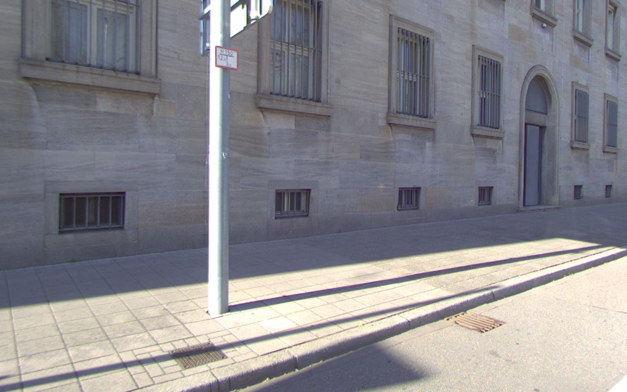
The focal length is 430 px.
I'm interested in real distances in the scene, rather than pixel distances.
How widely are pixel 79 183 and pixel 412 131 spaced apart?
697 cm

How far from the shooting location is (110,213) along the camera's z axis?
6456mm

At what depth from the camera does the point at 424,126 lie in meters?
10.3

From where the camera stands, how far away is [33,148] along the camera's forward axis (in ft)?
19.0

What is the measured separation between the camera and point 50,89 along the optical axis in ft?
19.2

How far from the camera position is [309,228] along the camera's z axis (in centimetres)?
845

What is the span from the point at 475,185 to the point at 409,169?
2832 millimetres

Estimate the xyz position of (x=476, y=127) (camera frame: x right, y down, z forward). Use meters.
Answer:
(4.54, -1.84, 11.57)

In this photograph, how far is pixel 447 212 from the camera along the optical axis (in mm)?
11068

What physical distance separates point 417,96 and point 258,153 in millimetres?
4461

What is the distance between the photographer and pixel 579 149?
15.9 m

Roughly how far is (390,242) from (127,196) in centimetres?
442

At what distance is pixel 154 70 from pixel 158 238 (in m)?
2.44

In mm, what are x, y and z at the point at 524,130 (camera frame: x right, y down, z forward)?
(6733, -2016, 13197)

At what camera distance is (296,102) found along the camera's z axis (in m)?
8.02

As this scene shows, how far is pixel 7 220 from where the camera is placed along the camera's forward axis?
5.69 m

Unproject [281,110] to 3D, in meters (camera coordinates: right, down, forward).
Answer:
(-0.57, -1.52, 7.91)

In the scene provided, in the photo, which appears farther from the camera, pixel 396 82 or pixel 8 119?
pixel 396 82

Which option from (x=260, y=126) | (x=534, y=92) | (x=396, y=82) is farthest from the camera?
(x=534, y=92)

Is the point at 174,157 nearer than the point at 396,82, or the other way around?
the point at 174,157

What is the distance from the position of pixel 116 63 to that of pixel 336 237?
4.60 meters

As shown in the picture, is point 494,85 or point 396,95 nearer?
point 396,95

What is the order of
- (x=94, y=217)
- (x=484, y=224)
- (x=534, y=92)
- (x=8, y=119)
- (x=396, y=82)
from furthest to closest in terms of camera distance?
(x=534, y=92) → (x=484, y=224) → (x=396, y=82) → (x=94, y=217) → (x=8, y=119)
